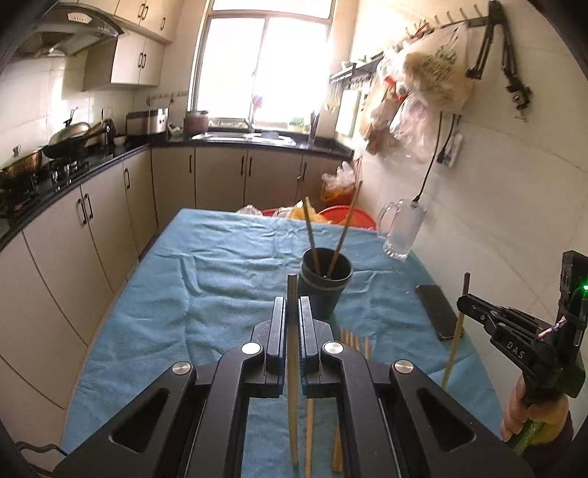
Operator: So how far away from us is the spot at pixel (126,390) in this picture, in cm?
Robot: 19
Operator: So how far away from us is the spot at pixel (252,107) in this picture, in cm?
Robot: 164
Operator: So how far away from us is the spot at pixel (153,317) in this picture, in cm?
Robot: 31
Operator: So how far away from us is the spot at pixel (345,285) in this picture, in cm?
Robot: 34
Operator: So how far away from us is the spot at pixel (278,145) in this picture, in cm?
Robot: 140
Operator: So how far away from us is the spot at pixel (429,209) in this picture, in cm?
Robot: 71
